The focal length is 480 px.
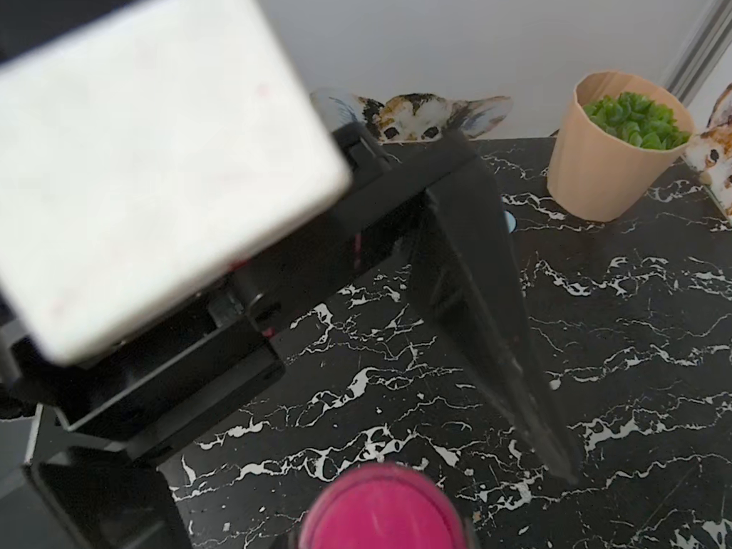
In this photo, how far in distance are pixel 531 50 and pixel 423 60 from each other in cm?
14.3

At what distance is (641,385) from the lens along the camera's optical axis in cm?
46.6

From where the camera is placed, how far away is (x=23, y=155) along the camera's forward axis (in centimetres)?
5.1

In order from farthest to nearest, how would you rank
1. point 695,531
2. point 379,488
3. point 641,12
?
point 641,12 → point 695,531 → point 379,488

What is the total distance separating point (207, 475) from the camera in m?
0.390

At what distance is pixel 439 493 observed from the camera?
9.0 cm

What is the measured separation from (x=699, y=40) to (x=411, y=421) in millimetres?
622

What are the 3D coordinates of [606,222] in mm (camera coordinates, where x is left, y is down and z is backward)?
(-299, -60, -583)

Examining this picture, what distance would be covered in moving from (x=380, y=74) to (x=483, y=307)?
56.4cm

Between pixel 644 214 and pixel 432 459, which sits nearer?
pixel 432 459

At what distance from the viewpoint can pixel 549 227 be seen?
57.3cm

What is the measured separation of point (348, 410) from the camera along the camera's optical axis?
0.431 metres

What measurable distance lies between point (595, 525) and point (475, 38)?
1.697ft

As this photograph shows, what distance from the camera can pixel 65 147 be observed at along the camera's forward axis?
0.052m

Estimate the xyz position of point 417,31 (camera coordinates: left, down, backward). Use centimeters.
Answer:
(-6.3, -27.1, -57.9)

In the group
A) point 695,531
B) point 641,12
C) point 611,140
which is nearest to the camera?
point 695,531

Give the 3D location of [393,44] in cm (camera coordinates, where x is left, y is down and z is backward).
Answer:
(-3.5, -26.0, -58.8)

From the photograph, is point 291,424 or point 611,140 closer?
point 291,424

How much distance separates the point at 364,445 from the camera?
16.32 inches

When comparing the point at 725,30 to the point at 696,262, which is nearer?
the point at 696,262

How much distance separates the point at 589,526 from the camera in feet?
1.272

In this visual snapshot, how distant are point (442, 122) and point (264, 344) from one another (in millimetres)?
623

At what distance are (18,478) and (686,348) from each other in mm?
575
